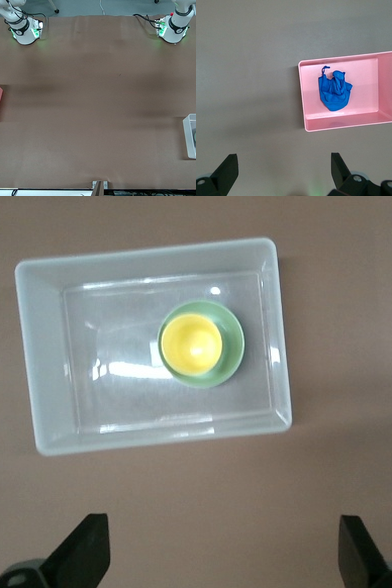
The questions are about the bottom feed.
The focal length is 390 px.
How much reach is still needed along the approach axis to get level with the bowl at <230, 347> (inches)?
14.9 inches
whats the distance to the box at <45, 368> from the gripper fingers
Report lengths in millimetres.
442 millimetres
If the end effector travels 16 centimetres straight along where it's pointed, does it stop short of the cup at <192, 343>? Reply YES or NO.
YES
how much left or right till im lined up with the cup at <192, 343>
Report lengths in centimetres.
left: 6.2 centimetres
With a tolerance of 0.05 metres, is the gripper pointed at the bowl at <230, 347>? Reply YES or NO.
NO
